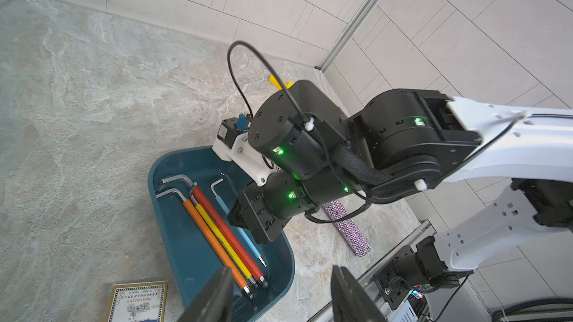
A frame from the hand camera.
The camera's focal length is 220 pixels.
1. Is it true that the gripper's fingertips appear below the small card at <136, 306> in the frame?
no
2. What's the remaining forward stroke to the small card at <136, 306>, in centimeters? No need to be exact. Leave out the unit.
8
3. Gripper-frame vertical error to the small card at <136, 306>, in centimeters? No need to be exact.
17 down
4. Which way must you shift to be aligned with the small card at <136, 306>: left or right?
left
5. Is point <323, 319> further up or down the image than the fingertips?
down
